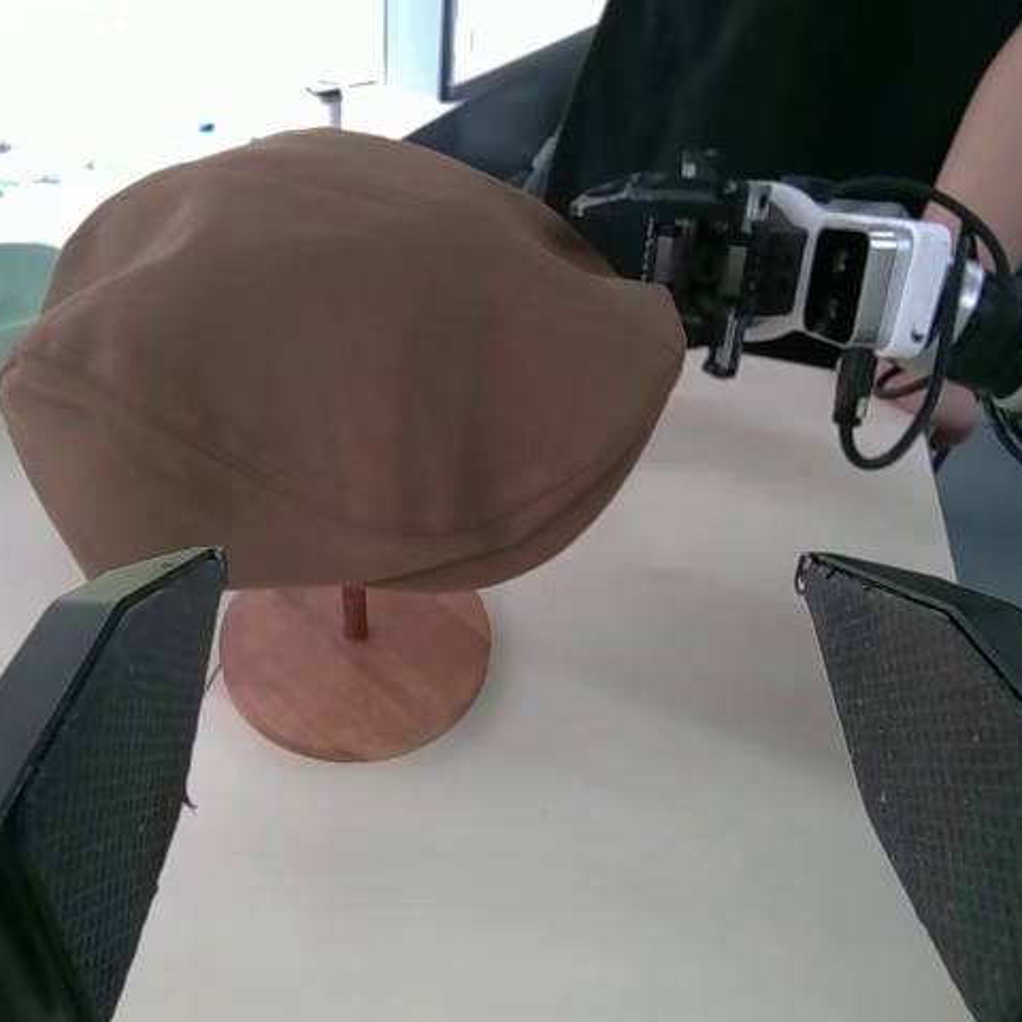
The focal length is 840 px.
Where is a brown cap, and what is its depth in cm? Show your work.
Location: (324, 356)
Edges: (16, 355), (680, 363)
Apparent size = √((680 − 16)² + (363 − 355)²) = 664 px
True size ≈ 20.4 cm
Depth = focal length × true size / apparent size = 840 × 20.4 / 664 = 25.8 cm
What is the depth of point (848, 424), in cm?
34.8
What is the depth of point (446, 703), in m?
0.401
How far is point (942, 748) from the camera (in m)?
0.076
